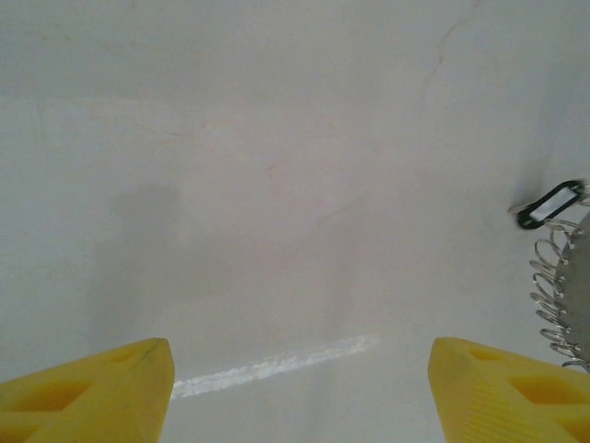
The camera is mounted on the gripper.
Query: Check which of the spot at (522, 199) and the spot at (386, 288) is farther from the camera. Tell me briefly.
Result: The spot at (522, 199), I'd say.
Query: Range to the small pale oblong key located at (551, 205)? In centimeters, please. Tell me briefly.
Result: Looks like 27.3 cm.
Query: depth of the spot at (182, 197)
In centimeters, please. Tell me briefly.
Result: Roughly 18.7 cm from the viewpoint.
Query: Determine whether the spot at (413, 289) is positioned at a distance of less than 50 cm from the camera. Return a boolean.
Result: True
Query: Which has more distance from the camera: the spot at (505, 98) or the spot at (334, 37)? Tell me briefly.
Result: Probably the spot at (505, 98).
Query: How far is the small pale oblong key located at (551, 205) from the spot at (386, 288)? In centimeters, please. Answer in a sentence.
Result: It comes to 15.1 cm.
